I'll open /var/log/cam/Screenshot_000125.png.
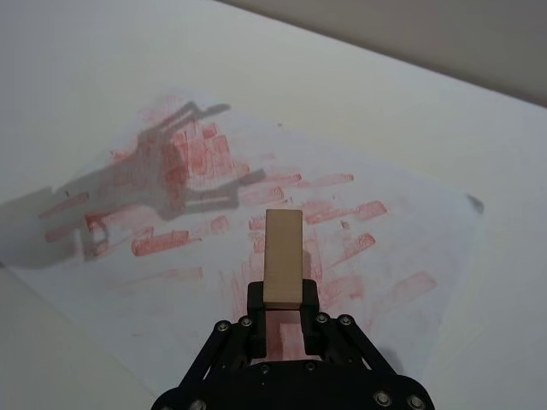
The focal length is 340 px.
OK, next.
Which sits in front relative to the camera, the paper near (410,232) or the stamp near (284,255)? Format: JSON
{"value": "stamp"}
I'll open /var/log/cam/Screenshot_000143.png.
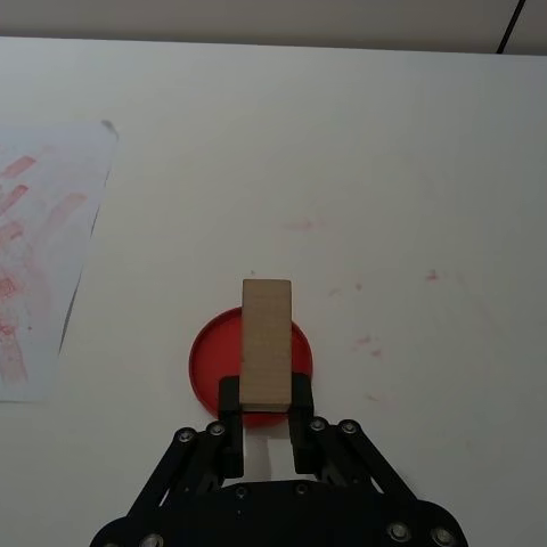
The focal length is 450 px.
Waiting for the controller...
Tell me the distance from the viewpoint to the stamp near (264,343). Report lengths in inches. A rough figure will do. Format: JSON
{"value_in": 6}
